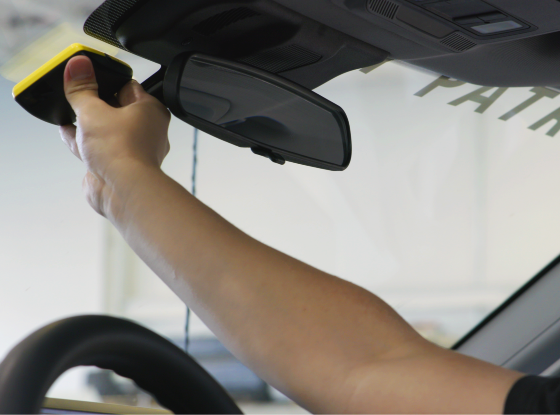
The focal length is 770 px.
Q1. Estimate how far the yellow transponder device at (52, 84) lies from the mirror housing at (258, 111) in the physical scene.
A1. approximately 27.1cm

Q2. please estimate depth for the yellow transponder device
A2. approximately 75.5cm

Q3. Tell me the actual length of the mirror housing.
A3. approximately 24.0cm

